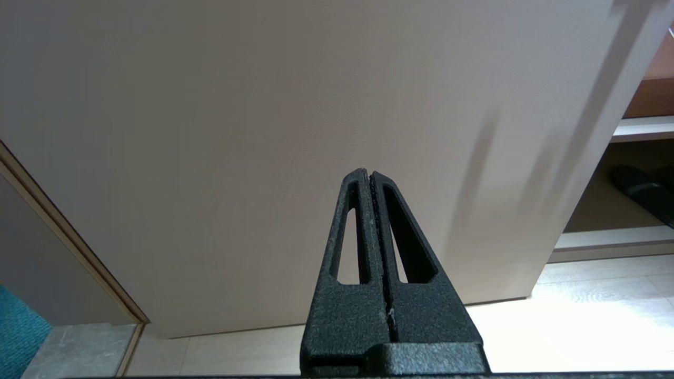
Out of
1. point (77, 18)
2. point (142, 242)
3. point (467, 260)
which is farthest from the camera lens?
point (467, 260)

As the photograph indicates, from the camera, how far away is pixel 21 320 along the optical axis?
90.5cm

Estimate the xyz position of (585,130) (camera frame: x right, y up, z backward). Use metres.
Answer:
(0.410, 0.108, -0.555)

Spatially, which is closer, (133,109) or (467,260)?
(133,109)

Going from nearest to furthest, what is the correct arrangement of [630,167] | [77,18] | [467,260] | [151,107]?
[77,18] → [151,107] → [467,260] → [630,167]

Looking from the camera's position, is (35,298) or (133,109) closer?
(133,109)

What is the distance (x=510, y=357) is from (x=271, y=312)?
549mm

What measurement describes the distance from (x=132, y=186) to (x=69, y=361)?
0.581 meters

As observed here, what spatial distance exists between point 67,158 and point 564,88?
74.1 centimetres

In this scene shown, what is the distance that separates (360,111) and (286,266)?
358 mm

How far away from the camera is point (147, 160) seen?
0.512 m

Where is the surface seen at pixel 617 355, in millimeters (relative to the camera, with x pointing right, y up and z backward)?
(629, -355, -756)

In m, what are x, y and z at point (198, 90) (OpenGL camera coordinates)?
(-0.183, 0.141, -0.453)

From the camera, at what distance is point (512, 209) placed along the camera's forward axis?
65.7 cm

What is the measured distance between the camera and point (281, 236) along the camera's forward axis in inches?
25.22

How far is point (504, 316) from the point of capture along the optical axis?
0.832 meters

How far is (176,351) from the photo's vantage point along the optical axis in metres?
0.812

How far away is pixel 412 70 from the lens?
46.4cm

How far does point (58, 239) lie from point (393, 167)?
0.627 m

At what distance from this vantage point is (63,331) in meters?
0.860

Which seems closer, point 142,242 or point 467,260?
point 142,242

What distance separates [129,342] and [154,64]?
0.711 meters

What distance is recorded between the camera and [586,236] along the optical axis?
943mm
